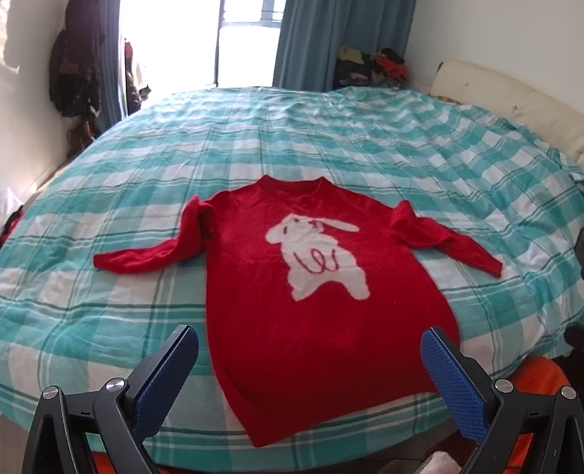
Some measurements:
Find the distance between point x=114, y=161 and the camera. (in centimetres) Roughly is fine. 65
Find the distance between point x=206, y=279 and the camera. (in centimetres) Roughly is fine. 36
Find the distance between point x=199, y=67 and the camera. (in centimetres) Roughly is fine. 241
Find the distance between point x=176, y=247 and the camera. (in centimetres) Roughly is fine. 35
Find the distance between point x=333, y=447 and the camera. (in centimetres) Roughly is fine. 26
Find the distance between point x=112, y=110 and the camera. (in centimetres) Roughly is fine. 197
